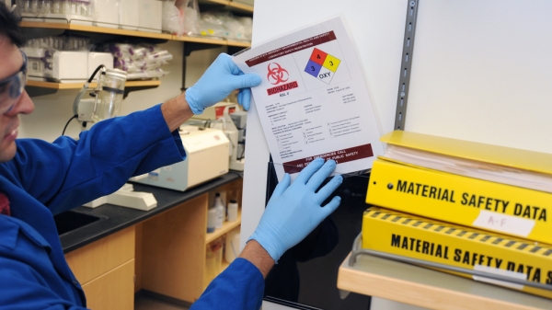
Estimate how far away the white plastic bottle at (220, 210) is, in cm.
294.3
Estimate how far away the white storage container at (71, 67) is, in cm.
206.4
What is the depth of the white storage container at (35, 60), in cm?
204.7
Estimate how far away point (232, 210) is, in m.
3.100
